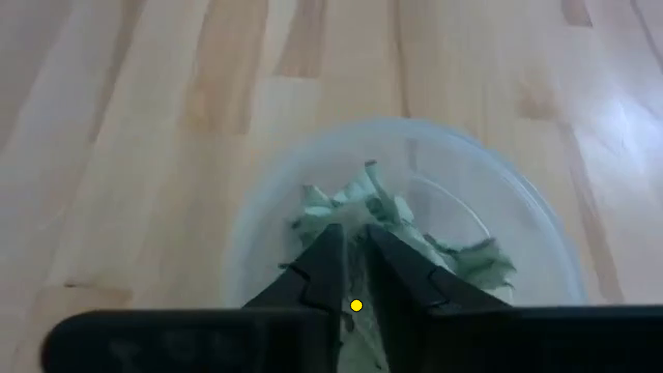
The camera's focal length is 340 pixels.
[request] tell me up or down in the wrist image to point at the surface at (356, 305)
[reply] down
